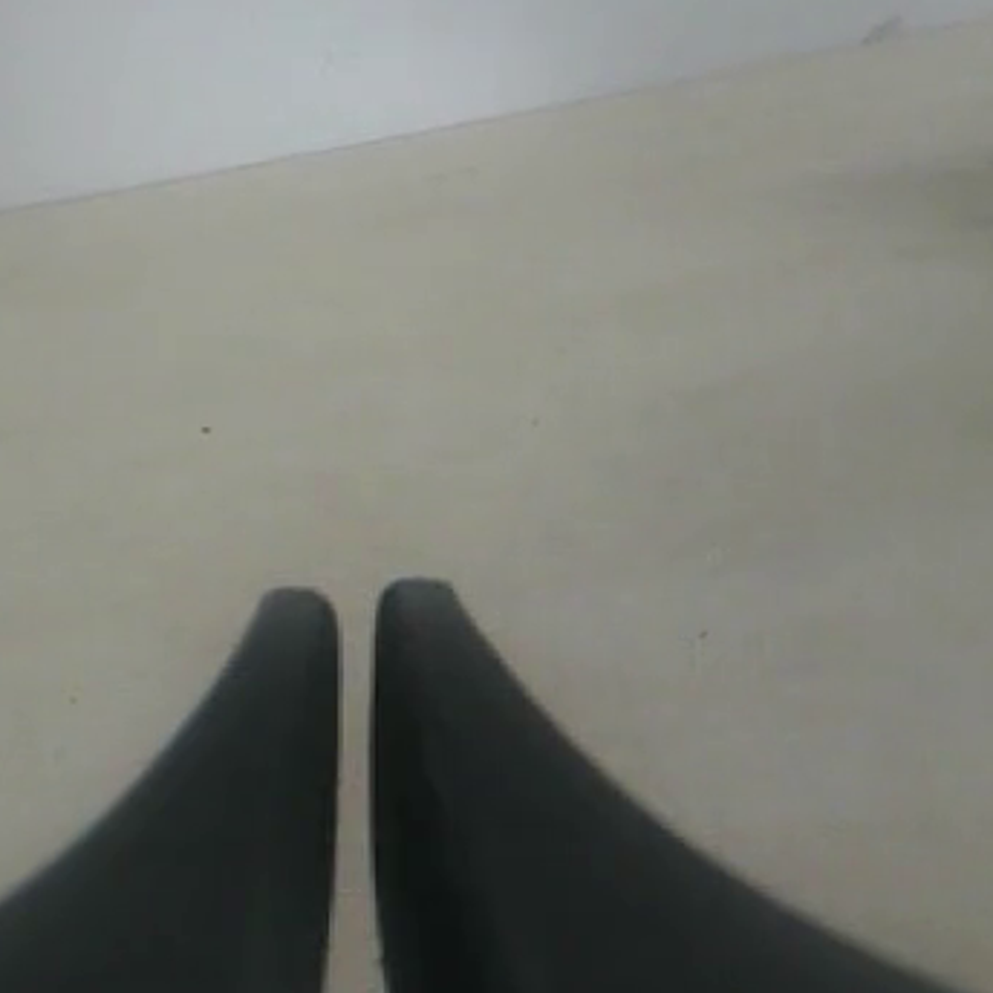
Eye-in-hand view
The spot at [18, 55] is 3.0 inches above the tabletop.
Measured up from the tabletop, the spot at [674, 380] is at 0.0 inches.
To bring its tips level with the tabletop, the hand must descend 7.0 inches.
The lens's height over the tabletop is 10.5 inches.
